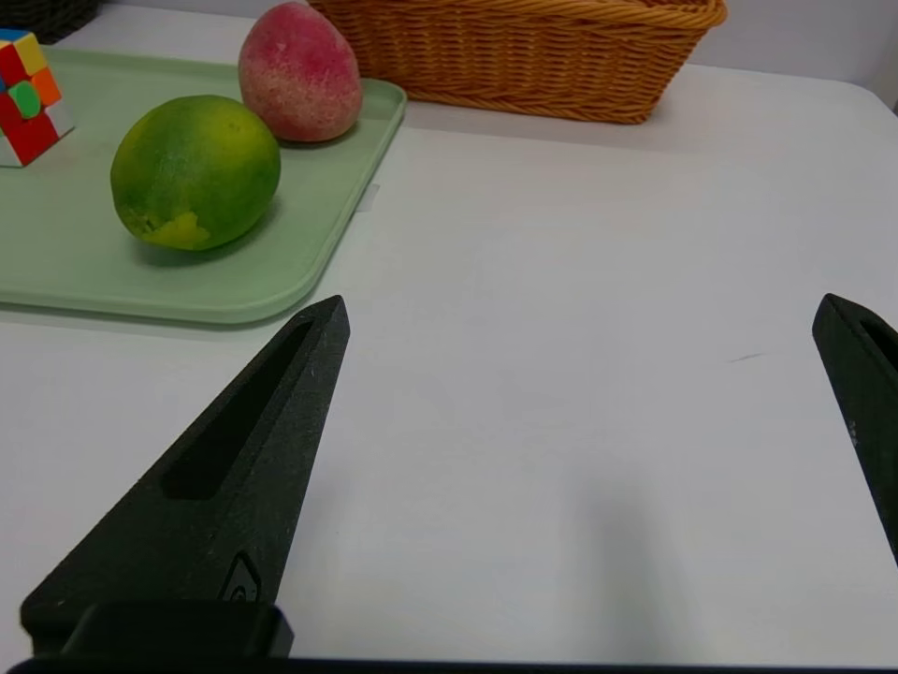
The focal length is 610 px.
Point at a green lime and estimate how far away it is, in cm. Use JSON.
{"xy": [195, 169], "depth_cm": 25.4}
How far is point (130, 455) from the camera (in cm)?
21.0
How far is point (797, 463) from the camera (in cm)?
23.1
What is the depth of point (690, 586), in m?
0.192
